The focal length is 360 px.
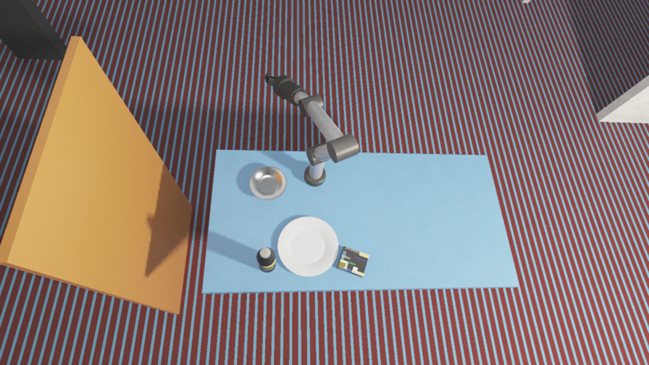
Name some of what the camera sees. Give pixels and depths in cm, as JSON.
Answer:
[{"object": "bottle", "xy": [266, 259], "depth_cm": 106.5}, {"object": "plate", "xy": [308, 246], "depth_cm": 123.2}, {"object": "bowl", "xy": [267, 182], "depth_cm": 131.4}, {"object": "box", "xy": [353, 261], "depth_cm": 120.2}]

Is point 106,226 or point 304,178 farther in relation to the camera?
point 304,178

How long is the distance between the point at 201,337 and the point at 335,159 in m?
1.215

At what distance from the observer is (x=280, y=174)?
1.314m

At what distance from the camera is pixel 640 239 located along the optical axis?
2.113 meters

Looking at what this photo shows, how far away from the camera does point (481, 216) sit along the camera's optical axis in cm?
135.0

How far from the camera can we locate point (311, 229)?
1257 mm

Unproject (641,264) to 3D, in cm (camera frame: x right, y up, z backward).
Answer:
(179.8, -46.7, -204.6)

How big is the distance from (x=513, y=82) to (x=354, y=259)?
6.668 feet

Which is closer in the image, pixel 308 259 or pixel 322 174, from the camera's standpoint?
pixel 308 259

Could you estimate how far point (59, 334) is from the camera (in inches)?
63.47

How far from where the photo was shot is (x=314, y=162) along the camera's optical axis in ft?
3.786

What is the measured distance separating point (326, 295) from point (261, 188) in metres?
0.773

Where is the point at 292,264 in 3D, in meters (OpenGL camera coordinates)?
(-0.104, -0.272, -1.194)

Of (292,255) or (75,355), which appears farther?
(75,355)

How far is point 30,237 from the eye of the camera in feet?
2.293

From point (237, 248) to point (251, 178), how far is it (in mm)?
252

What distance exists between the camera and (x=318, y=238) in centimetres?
124.7
